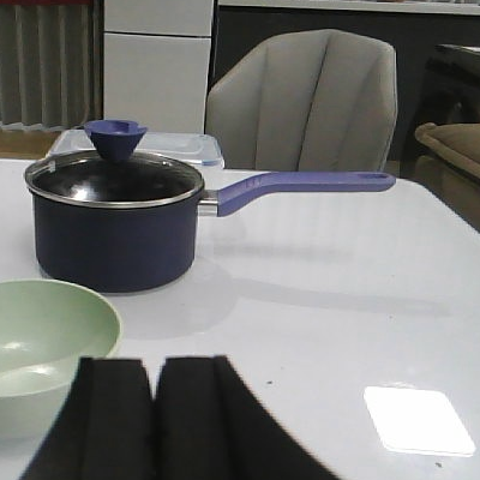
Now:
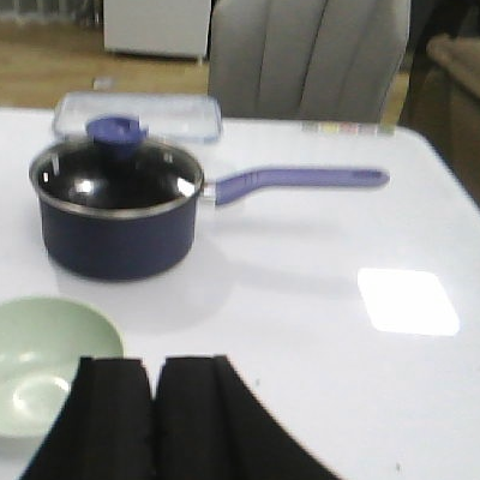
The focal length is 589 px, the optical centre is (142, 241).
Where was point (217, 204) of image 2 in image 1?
[219, 215]
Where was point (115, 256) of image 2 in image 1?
[112, 260]
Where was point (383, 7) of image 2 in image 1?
[370, 89]
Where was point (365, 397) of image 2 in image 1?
[391, 397]
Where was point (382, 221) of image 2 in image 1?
[390, 247]
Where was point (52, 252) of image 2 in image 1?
[44, 264]
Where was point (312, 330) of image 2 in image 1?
[326, 337]
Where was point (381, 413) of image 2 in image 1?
[410, 412]
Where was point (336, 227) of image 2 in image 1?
[343, 251]
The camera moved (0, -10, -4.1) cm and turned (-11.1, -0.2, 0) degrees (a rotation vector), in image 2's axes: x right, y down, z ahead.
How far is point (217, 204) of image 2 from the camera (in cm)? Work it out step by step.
In image 1: (219, 215)
Lens distortion: small
Corrected for the turn = (219, 215) rotated by (11.1, 0.2, 0) degrees = (223, 98)
Parallax in y = 98 - 204 = -106 px
Pixels from centre = 98 - 241 = -143 px
Depth = (focal length · move down - pixels from centre · move ahead) / parallax = (589 · (-10) - (-143) · (-4.1)) / (-106) = (-5890 - 586.3) / (-106) = -6476.3 / (-106) = 61.1 cm
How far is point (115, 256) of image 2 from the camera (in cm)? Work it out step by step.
In image 1: (112, 260)
Lens distortion: small
Corrected for the turn = (112, 260) rotated by (11.1, 0.2, 0) degrees = (114, 145)
Parallax in y = 145 - 256 = -111 px
Pixels from centre = 145 - 241 = -96 px
Depth = (focal length · move down - pixels from centre · move ahead) / parallax = (589 · (-10) - (-96) · (-4.1)) / (-111) = (-5890 - 393.6) / (-111) = -6283.6 / (-111) = 56.6 cm
